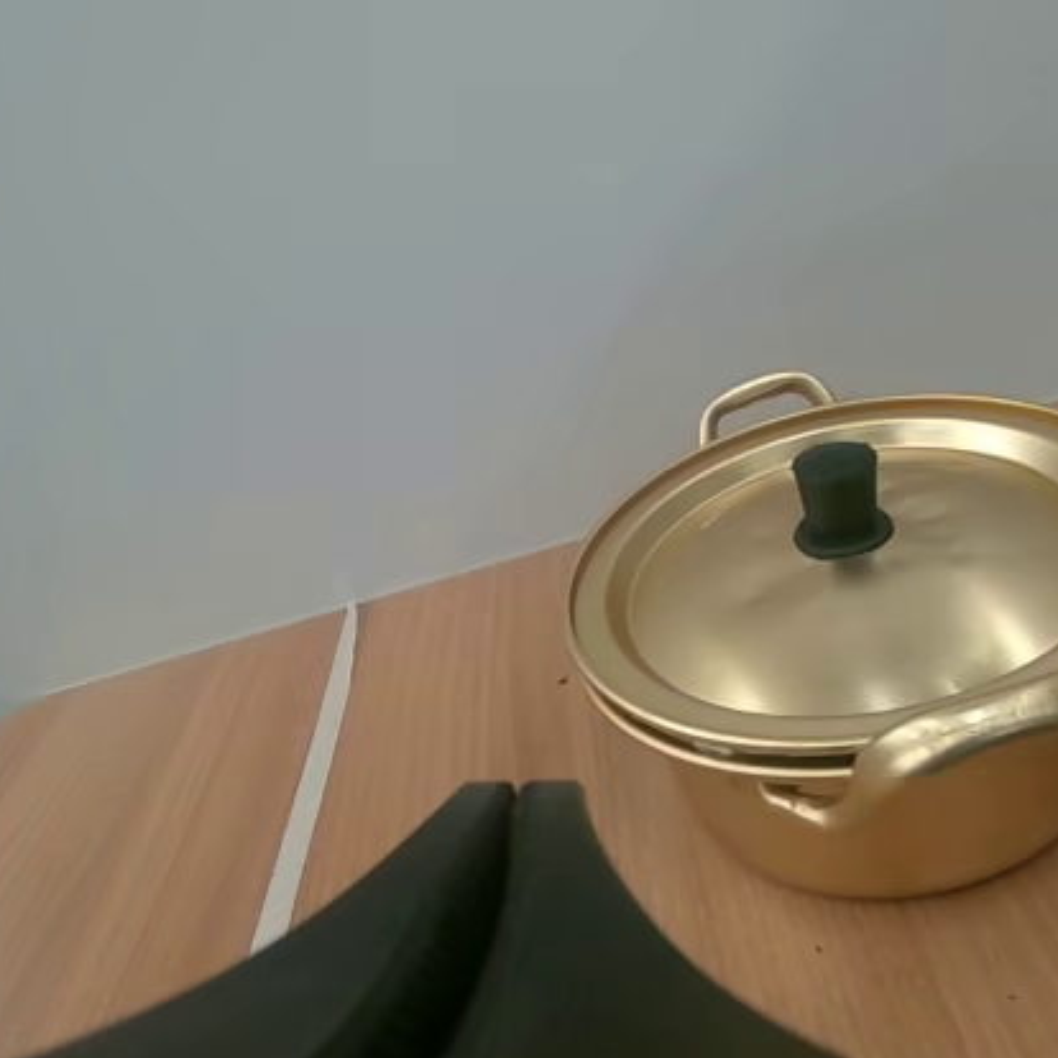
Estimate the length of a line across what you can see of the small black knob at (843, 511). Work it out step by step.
True size ~ 3.2 cm
Endpoints: (841, 442), (845, 557)
Apparent size = sqrt((845 - 841)**2 + (557 - 442)**2) = 115 px
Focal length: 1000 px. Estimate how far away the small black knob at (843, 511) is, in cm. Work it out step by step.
Depth = focal length * true size / apparent size = 1000 * 3.2 / 115 = 27.8 cm
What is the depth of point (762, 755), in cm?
23.0
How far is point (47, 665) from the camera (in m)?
0.516
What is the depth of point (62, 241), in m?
0.410
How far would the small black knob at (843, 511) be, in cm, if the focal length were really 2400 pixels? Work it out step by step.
Depth = focal length * true size / apparent size = 2400 * 3.2 / 115 = 66.8 cm
